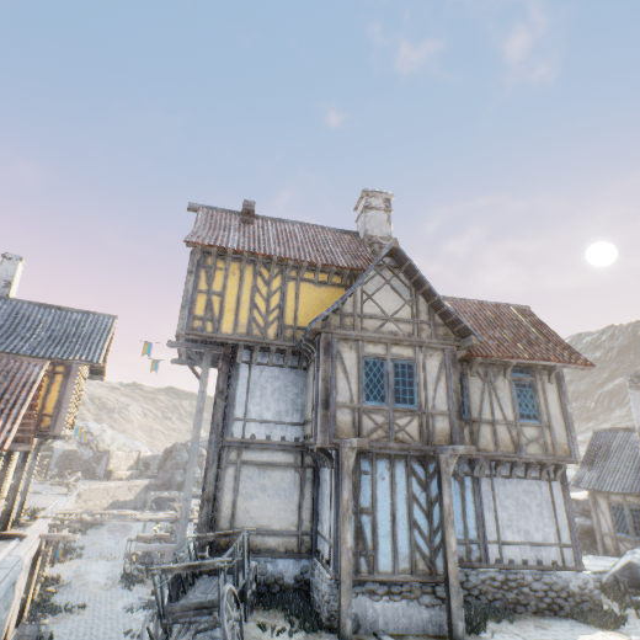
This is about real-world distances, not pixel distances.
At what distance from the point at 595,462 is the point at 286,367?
1906 centimetres

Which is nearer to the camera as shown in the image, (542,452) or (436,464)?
(436,464)

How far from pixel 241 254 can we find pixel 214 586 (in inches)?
362

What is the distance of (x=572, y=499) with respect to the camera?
974 inches

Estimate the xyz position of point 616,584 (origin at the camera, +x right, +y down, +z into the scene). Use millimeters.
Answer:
(10181, 9063, 14994)

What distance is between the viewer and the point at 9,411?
1198 cm

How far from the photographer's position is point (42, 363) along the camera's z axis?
45.5 feet

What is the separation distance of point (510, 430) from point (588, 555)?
11.6 metres

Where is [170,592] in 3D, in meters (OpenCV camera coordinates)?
(-3.29, 5.92, 8.83)

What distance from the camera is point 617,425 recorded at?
276ft

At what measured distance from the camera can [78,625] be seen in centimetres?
1649

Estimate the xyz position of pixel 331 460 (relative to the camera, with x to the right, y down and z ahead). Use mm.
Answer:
(277, 3735, 10876)

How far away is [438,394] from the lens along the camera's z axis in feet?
38.2

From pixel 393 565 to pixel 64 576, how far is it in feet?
71.3

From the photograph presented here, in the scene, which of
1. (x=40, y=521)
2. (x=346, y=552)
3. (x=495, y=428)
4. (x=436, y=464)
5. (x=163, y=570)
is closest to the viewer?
(x=163, y=570)

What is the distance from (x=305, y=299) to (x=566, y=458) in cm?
955

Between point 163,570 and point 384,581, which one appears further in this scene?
point 384,581

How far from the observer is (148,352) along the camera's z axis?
40.6 feet

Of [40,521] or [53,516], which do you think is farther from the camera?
[53,516]

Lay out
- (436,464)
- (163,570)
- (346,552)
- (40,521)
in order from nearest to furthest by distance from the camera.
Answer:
(163,570), (346,552), (436,464), (40,521)

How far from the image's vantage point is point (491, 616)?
37.4ft

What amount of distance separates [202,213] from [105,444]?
160 feet

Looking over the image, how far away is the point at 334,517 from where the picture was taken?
33.8 ft
